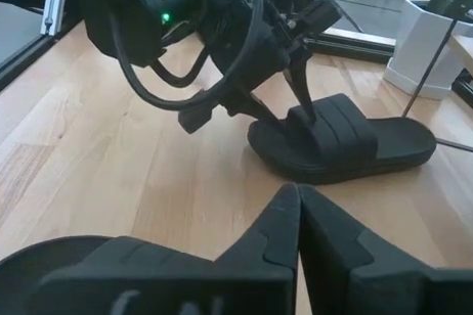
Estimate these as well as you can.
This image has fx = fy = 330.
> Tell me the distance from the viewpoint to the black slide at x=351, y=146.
approximately 34.9 centimetres
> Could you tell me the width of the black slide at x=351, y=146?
approximately 9.9 centimetres
